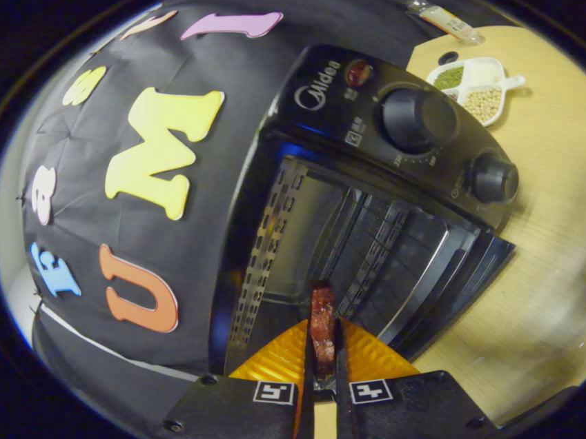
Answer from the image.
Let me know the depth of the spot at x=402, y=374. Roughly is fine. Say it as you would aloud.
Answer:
six centimetres
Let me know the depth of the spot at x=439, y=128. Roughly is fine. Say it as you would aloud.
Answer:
seven centimetres
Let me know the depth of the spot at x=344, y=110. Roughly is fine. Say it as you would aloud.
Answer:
eight centimetres
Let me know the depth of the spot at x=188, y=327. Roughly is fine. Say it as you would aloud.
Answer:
fifty-three centimetres
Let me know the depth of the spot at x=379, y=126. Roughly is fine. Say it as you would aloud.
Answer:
eight centimetres
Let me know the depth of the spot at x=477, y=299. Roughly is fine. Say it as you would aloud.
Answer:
twelve centimetres
